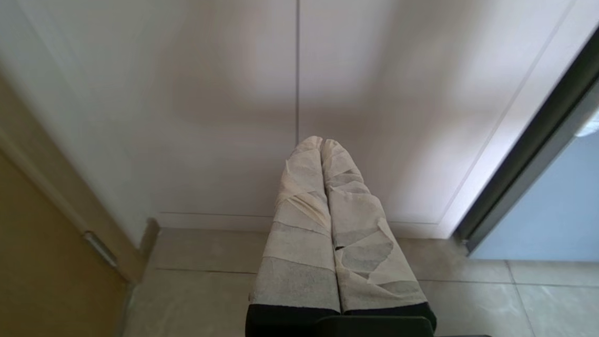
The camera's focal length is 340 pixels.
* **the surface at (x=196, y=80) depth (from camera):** 0.72 m
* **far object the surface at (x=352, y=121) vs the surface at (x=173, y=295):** The surface at (x=173, y=295)
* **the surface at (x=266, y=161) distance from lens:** 0.92 m
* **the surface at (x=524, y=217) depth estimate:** 0.96 m
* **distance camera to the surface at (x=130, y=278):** 1.02 m
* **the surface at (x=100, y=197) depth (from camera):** 0.84 m
